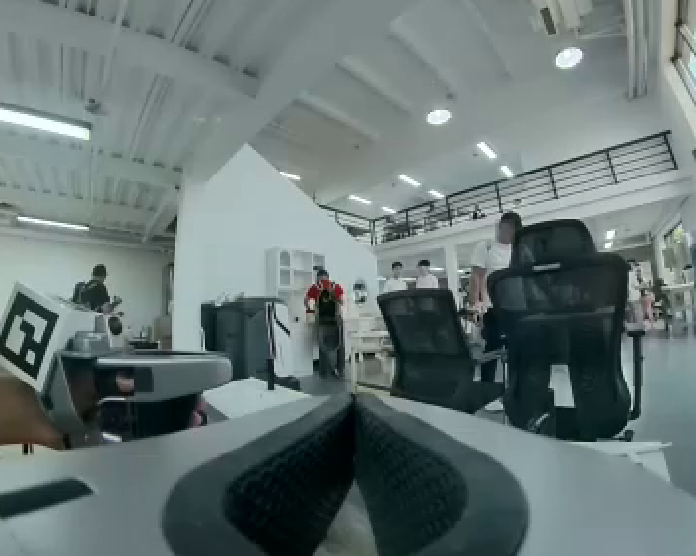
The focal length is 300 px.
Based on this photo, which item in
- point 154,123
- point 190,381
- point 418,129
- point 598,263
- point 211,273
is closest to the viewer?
point 190,381

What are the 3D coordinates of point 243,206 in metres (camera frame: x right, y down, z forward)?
(-1.486, -1.000, 3.994)

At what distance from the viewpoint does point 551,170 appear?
5015 millimetres

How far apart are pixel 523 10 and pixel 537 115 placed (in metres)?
2.222

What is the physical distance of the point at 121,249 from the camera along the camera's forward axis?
413.3 cm

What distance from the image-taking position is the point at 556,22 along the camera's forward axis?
9.400ft

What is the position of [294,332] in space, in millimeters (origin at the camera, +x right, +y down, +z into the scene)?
(-769, 791, 4265)

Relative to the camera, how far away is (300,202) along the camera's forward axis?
497.3 centimetres

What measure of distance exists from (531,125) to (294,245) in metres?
5.430

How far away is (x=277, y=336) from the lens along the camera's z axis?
296.4 centimetres

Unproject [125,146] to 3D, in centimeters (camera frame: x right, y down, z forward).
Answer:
(-233.1, -130.6, 249.0)

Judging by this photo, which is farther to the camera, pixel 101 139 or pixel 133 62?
pixel 101 139

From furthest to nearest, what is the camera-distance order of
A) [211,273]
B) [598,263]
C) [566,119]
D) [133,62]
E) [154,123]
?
[566,119], [211,273], [154,123], [133,62], [598,263]

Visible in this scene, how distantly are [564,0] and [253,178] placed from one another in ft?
17.770

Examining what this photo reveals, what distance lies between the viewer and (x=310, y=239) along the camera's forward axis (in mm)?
4988

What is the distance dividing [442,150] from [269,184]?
13.358ft

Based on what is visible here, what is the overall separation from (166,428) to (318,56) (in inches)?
75.97

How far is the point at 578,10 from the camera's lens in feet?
8.823

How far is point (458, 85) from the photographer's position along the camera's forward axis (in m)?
5.443

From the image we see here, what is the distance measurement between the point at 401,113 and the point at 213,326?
20.302ft

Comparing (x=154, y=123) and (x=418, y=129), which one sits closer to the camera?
(x=154, y=123)

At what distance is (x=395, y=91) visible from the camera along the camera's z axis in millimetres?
5707

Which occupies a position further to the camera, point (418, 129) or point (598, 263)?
point (418, 129)
